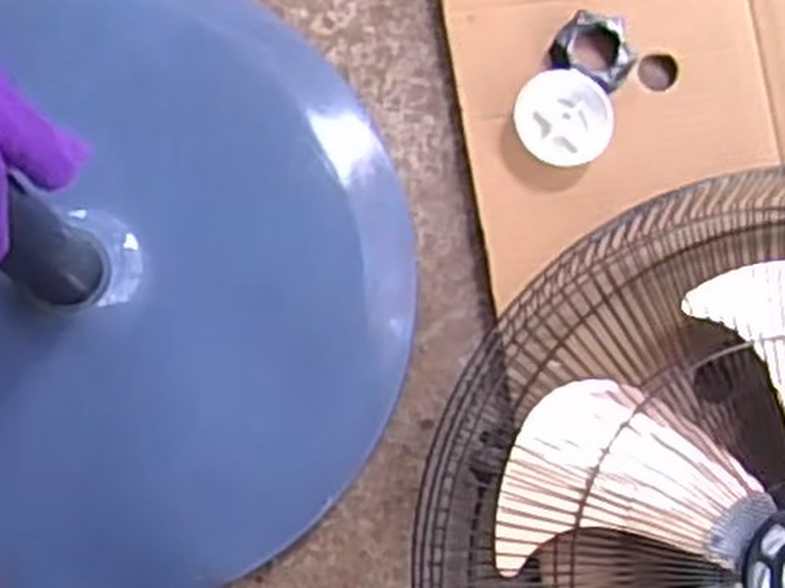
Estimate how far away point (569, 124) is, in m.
0.686
